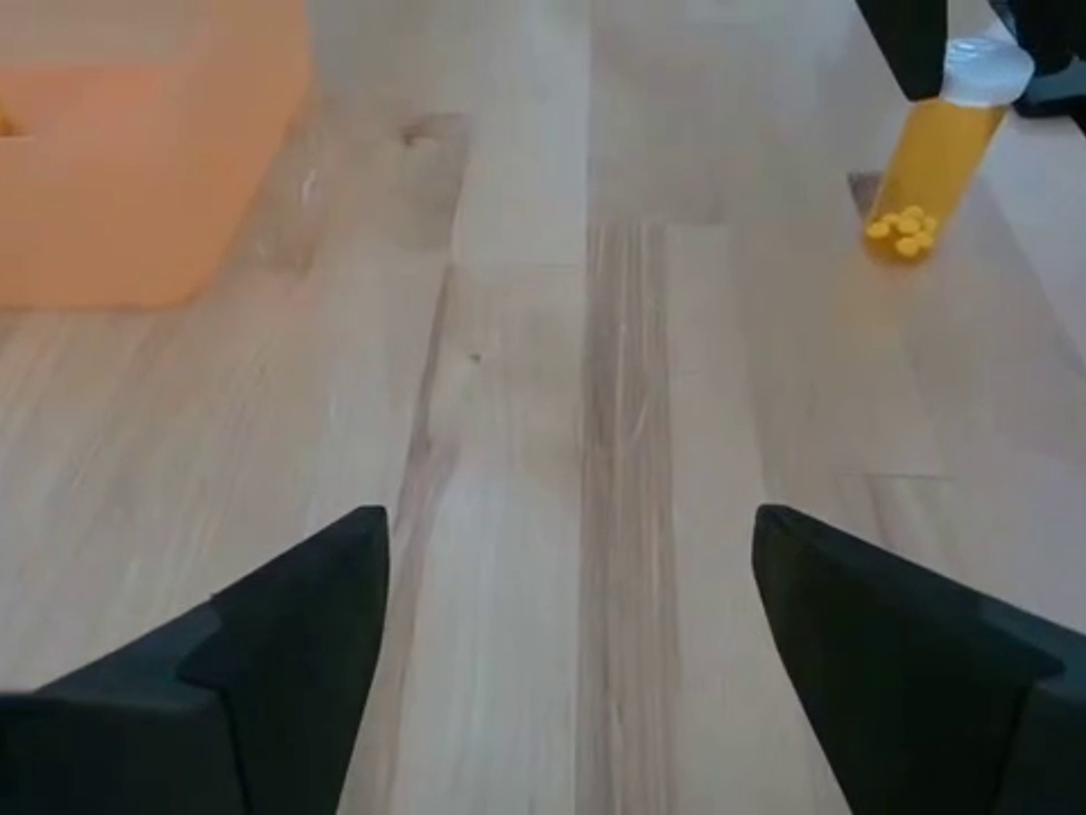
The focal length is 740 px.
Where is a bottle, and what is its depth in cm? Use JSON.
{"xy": [951, 123], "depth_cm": 19.9}
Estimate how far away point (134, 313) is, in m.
0.243
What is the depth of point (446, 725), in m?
0.154
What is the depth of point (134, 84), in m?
0.339
